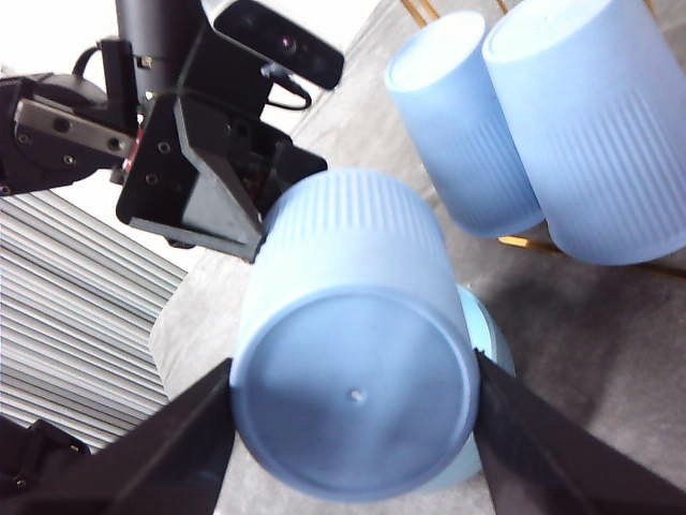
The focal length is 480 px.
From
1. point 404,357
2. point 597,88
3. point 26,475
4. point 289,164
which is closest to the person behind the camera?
point 404,357

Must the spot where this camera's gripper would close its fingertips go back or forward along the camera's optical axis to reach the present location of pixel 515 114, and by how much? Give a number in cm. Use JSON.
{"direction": "forward", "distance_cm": 8.0}

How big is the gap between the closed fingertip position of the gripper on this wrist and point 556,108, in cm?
13.1

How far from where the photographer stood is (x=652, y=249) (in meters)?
0.211

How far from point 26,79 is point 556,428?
0.848 feet

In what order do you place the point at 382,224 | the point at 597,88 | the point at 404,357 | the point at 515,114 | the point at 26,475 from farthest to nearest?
1. the point at 26,475
2. the point at 515,114
3. the point at 597,88
4. the point at 382,224
5. the point at 404,357

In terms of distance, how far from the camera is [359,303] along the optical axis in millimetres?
102

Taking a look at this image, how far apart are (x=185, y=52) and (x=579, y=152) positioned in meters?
0.176

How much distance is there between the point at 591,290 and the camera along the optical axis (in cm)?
27.5

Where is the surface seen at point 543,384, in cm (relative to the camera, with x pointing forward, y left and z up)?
(26.5, -10.5, -7.0)

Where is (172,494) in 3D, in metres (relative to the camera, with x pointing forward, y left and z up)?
(0.088, 0.032, -0.043)

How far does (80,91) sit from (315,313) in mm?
204

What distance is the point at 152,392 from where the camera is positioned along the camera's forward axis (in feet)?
3.833

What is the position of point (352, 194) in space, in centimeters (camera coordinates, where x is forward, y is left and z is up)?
(14.4, 0.0, 1.8)

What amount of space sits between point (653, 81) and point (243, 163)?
0.165m

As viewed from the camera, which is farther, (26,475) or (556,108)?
(26,475)

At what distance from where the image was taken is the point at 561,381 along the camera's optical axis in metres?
0.259

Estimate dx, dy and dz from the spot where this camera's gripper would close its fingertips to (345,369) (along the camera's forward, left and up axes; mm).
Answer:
(-18, 2, 5)

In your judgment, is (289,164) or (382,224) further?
(289,164)

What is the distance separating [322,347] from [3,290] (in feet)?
3.611

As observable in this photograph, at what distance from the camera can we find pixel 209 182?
18.6 centimetres

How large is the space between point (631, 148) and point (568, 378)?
12.7cm

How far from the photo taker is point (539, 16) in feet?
0.623

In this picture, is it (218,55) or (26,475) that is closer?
(218,55)

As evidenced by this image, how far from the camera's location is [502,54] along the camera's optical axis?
190mm

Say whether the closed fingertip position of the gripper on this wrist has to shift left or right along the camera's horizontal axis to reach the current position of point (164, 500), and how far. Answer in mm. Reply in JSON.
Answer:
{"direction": "left", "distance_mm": 34}

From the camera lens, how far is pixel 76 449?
0.412m
